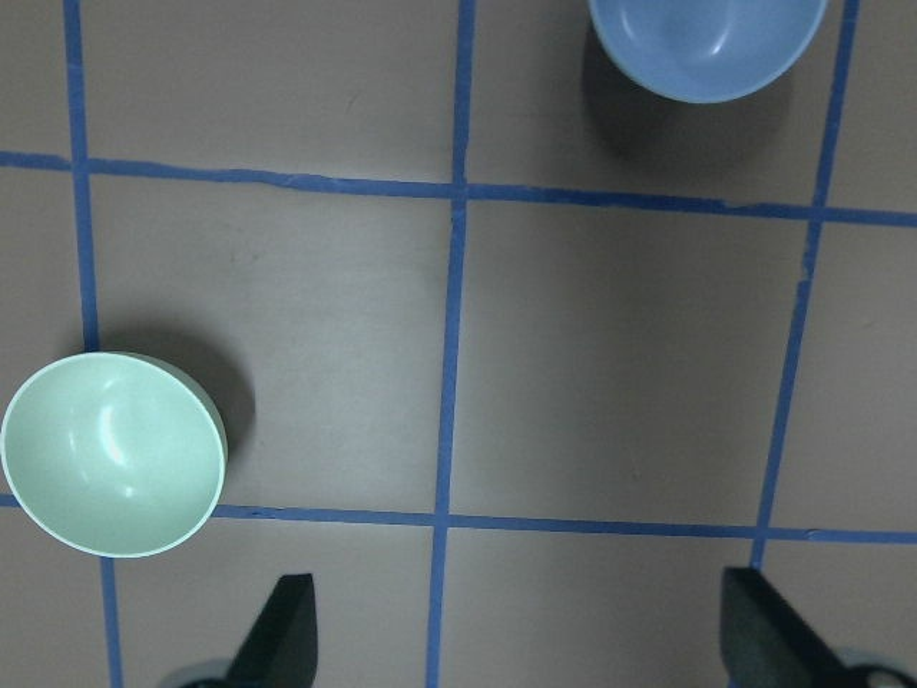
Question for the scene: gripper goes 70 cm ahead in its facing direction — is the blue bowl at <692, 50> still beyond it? No.
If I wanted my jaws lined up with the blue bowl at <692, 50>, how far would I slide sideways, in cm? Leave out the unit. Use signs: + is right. +12.8
